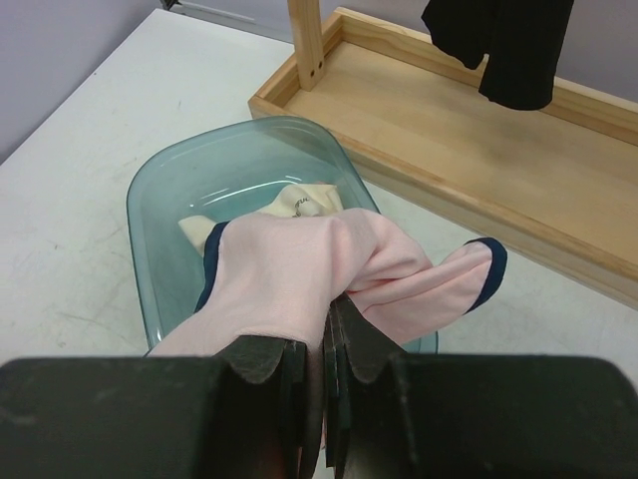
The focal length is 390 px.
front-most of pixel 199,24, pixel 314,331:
Pixel 314,331
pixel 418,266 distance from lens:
15.1 cm
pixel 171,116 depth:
60.4 cm
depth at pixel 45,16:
58.7 cm
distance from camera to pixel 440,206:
47.2 cm
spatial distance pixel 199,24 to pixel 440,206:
55.0 cm
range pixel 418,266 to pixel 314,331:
6.7 cm
